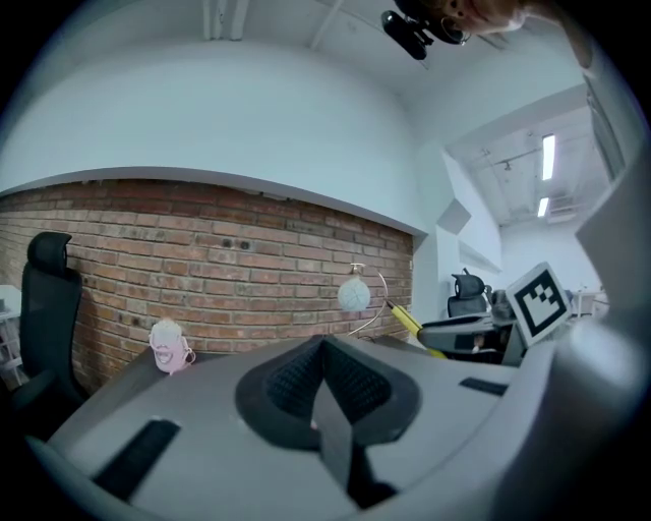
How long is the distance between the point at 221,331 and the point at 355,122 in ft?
4.150

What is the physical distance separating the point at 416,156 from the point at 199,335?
5.629 feet

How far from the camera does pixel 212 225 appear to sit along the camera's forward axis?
1.693 feet

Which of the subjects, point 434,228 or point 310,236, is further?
point 434,228

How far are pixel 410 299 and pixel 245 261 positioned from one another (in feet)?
3.402

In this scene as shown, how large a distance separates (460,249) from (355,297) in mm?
1609

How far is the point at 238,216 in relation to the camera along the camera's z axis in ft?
1.850

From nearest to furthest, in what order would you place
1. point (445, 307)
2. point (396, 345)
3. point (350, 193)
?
point (350, 193), point (396, 345), point (445, 307)

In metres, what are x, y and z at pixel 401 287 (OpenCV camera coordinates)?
(0.500, 0.178, 0.945)

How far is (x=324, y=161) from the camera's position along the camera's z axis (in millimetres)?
603

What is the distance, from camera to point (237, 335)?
0.522 m

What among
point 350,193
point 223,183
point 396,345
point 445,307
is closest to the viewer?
point 223,183

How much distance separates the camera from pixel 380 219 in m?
0.779

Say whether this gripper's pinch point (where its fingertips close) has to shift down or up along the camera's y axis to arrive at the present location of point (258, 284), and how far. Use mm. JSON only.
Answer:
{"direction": "down", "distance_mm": 42}

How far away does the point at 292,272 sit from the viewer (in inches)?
25.42

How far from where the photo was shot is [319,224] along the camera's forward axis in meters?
0.723

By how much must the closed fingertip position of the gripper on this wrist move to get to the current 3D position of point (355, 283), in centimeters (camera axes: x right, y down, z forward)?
(10.7, 3.5, 46.8)

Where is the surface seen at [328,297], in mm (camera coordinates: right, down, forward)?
(13, 175, 709)

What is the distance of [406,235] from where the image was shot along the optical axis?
1.014 meters

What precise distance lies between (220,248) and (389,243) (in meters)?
0.903

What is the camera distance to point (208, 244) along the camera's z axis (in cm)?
50.6

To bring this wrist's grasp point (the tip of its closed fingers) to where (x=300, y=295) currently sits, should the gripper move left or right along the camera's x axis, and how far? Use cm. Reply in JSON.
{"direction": "left", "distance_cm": 11.5}

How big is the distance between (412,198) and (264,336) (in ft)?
3.656

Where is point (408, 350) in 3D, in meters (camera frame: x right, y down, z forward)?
(0.401, 0.436, 0.627)

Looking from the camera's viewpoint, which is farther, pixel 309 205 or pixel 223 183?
pixel 309 205

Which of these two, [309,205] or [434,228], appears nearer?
[309,205]

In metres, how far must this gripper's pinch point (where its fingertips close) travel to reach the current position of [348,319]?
0.691
